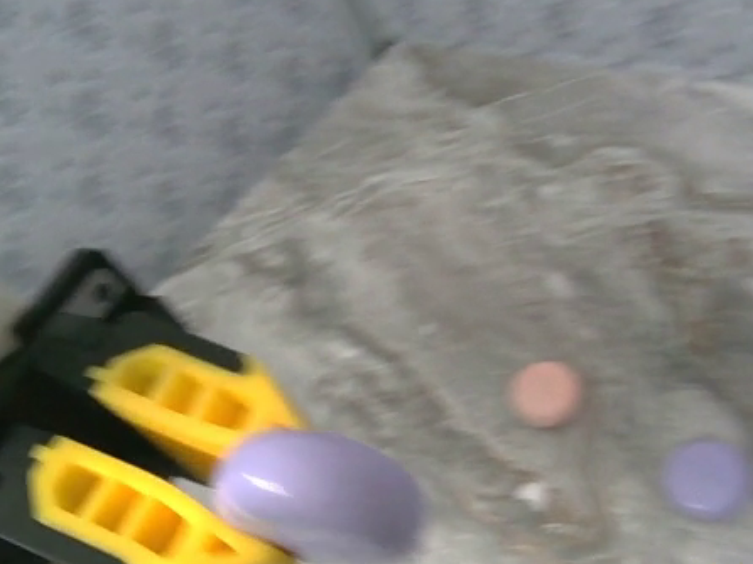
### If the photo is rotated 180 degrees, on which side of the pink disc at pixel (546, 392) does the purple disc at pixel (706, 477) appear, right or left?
Left.

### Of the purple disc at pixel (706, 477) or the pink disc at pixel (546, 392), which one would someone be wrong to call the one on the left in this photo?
The purple disc.

